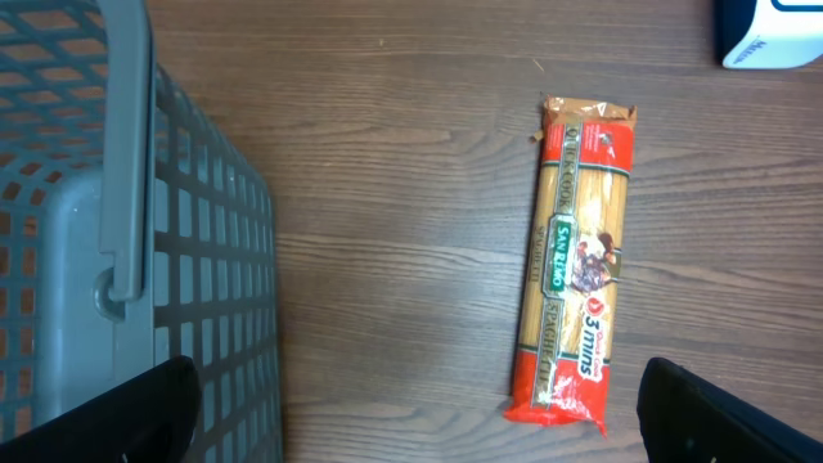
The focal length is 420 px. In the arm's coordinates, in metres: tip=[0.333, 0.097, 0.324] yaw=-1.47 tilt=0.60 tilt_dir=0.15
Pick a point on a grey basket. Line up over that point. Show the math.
Grey basket: pixel (138, 233)
Going straight down, the gripper lands at: (423, 311)
Offset right in the image ≈ -0.111 m
Offset up in the image ≈ 0.041 m
Image right, in the arm's axes = (cos(yaw), sin(yaw)) = (cos(-1.47), sin(-1.47)) = (0.101, -0.995)
Image up, in the arm's axes = (-sin(yaw), cos(yaw)) = (0.995, 0.101)
Move = offset right × image right + offset up × image up = -0.111 × (0.101, -0.995) + 0.041 × (0.995, 0.101) = (0.030, 0.115) m
Goal = tip + move = (0.333, 0.097) + (0.030, 0.115) = (0.363, 0.212) m
Length of the move = √(0.030² + 0.115²) = 0.119 m
Lined up to begin with (within 0.02 m)? 0.119 ≥ 0.02, so no
